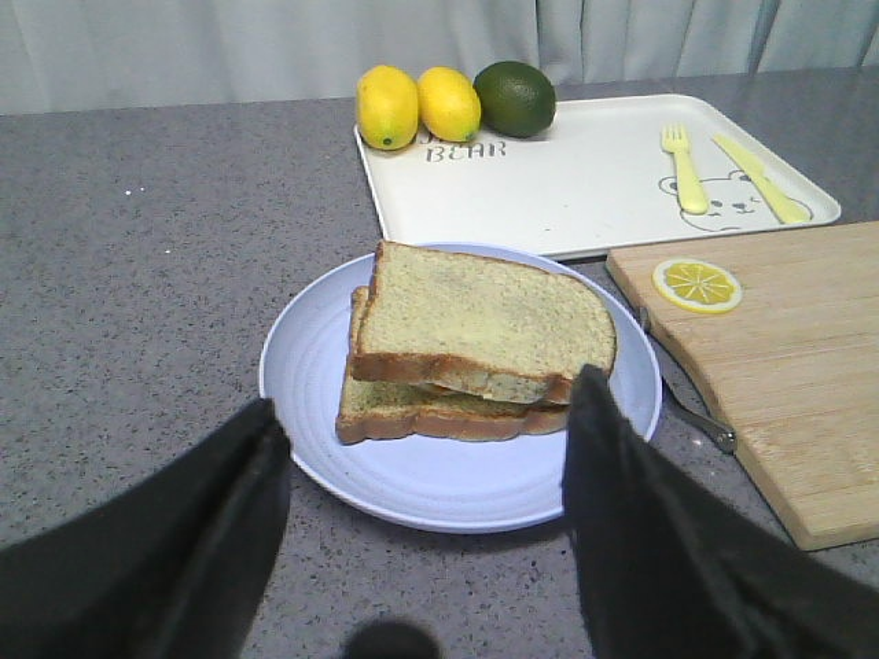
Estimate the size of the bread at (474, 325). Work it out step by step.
Actual size ≈ 13.7 cm
Opposite edges: (366, 308), (615, 348)
Size in the image = sqrt((615 - 366)^2 + (348 - 308)^2) = 252 px
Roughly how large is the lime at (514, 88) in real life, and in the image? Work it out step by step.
Actual size ≈ 7.3 cm
Opposite edges: (507, 61), (526, 136)
Size in the image = sqrt((526 - 507)^2 + (136 - 61)^2) = 77 px
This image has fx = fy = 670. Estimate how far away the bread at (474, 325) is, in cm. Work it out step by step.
Depth = focal length * actual size / size in the image = 670 * 13.7 / 252 = 36.4 cm
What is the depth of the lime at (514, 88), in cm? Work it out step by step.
Depth = focal length * actual size / size in the image = 670 * 7.3 / 77 = 63.5 cm
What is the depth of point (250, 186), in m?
0.596
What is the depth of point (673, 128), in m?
0.682
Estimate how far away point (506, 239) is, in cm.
53.4
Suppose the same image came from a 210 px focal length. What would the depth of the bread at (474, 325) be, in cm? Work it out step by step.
Depth = focal length * actual size / size in the image = 210 * 13.7 / 252 = 11.4 cm
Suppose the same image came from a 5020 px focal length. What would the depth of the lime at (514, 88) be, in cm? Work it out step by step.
Depth = focal length * actual size / size in the image = 5020 * 7.3 / 77 = 475.9 cm
